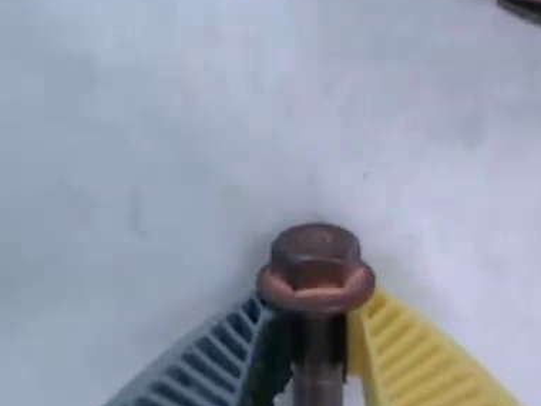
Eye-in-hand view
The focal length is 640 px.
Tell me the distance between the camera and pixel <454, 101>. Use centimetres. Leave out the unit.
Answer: 10.9
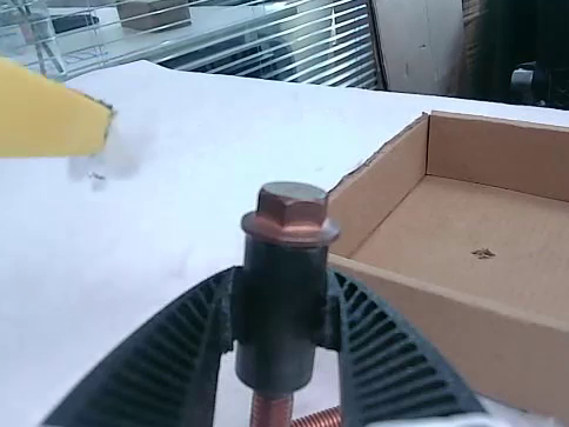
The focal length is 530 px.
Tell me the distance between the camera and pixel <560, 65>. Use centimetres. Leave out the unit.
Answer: 67.4
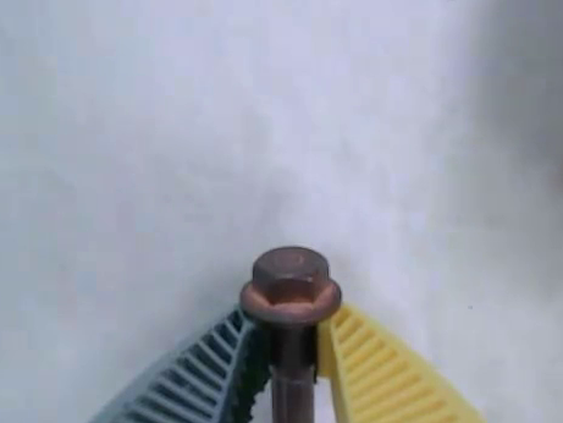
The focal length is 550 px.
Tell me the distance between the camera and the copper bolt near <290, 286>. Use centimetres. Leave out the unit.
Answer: 10.9
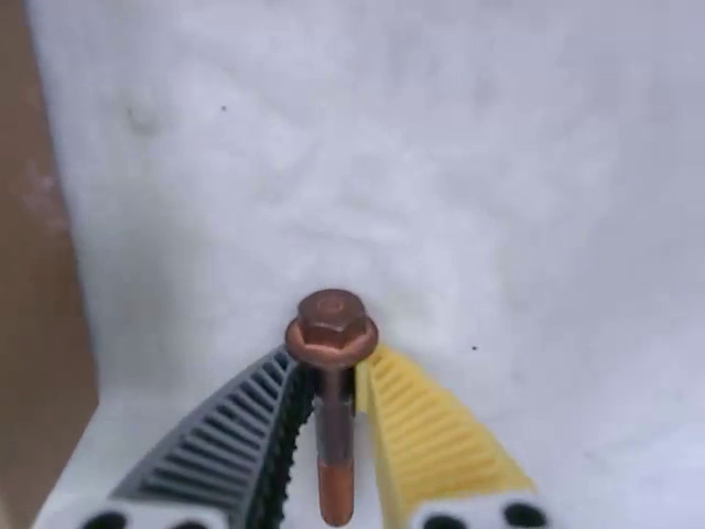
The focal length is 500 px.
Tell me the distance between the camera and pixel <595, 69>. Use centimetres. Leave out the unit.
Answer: 10.0
